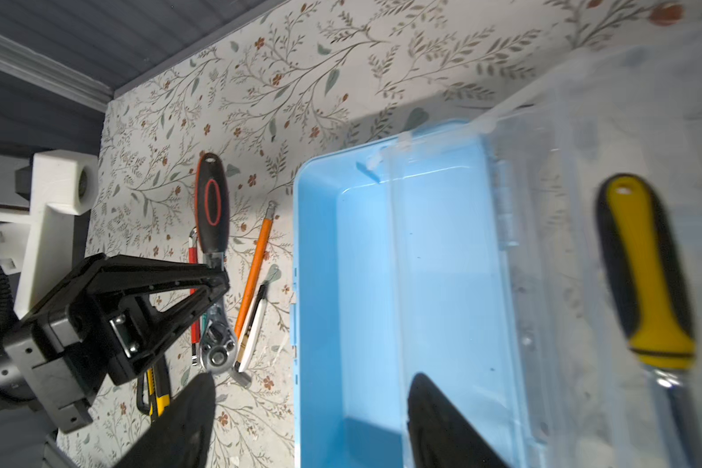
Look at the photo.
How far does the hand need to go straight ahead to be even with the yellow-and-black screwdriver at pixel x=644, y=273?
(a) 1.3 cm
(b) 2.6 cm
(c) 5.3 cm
(b) 2.6 cm
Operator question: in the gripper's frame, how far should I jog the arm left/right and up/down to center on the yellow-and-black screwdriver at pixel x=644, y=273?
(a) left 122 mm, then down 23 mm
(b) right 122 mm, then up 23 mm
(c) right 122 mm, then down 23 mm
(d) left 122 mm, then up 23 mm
(b) right 122 mm, then up 23 mm
